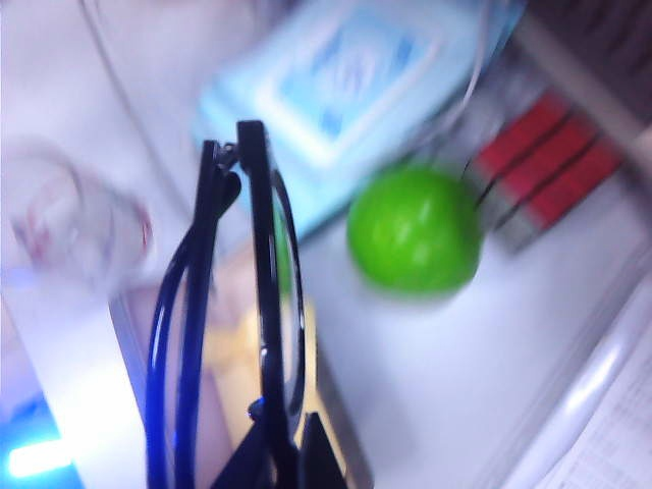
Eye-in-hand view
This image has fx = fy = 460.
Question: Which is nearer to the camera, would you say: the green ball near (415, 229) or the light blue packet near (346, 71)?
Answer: the green ball

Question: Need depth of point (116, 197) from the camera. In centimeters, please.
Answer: approximately 32.3 centimeters

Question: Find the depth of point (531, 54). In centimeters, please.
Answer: approximately 30.7 centimeters

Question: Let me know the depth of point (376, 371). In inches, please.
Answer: approximately 11.8 inches

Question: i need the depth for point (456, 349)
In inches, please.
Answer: approximately 11.6 inches

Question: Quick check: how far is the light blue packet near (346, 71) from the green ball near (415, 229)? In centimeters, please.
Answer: approximately 12.6 centimeters

